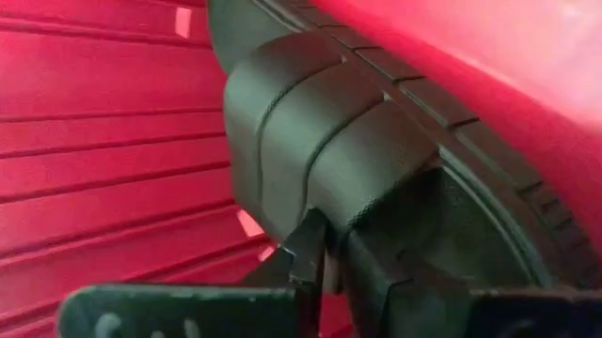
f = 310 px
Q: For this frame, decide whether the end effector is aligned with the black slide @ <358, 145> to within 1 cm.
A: Nope.
